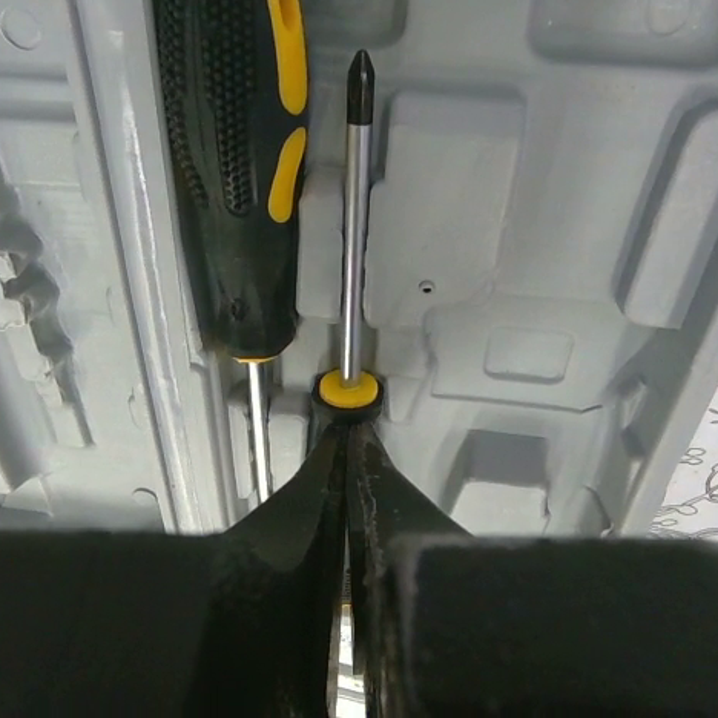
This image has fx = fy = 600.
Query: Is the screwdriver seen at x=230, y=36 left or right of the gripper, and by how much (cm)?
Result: 1.7 centimetres left.
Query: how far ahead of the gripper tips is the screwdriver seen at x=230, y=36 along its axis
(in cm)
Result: 1.2 centimetres.
